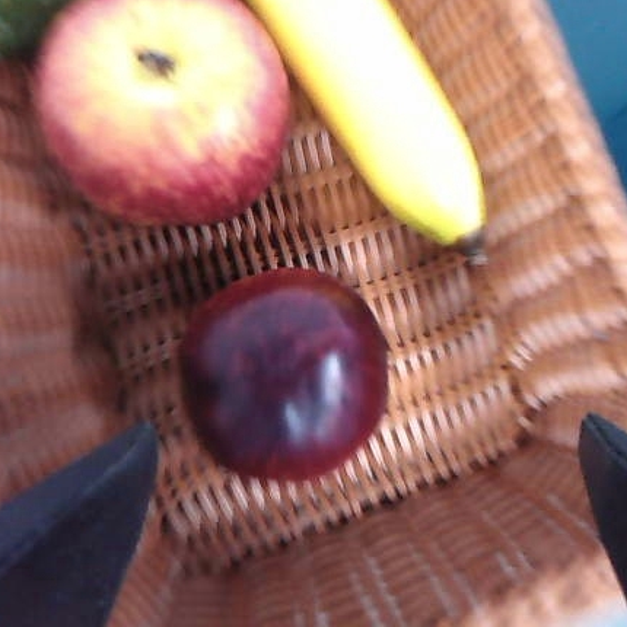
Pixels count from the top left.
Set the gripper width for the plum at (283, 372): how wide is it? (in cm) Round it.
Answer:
6 cm.
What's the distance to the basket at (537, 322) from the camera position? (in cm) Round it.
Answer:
22 cm.
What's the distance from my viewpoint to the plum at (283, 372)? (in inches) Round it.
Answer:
7 in.
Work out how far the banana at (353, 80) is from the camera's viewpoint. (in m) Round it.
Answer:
0.21 m.
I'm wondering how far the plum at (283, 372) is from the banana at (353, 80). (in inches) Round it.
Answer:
4 in.
